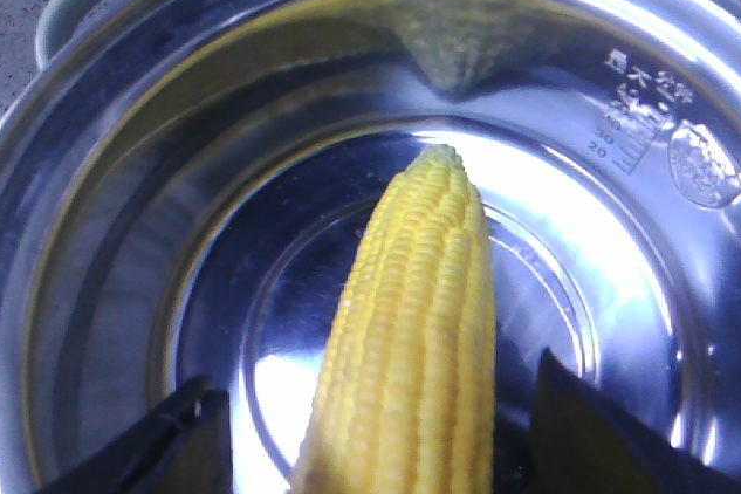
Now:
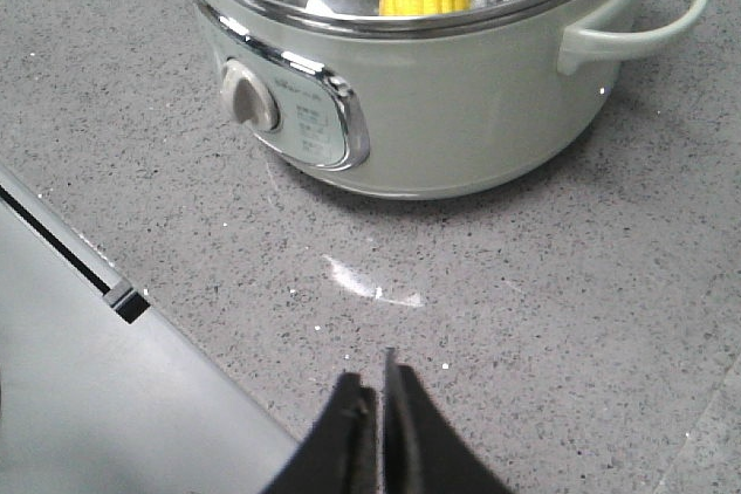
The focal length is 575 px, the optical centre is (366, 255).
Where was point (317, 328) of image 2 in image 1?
out of view
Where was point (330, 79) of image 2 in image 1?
out of view
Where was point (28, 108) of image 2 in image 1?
out of view
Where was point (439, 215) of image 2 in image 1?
out of view
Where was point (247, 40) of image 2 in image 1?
out of view
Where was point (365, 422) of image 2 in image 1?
on the gripper
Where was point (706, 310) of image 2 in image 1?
out of view
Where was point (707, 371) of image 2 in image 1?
out of view
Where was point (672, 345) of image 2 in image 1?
out of view
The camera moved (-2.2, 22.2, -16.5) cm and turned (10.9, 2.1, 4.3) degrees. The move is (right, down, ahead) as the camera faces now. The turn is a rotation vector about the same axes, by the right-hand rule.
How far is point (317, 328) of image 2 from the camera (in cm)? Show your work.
In image 1: out of view, so can't triangulate
Depth ≈ 32.1 cm
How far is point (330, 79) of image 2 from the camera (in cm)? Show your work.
In image 1: out of view, so can't triangulate
Depth ≈ 25.6 cm
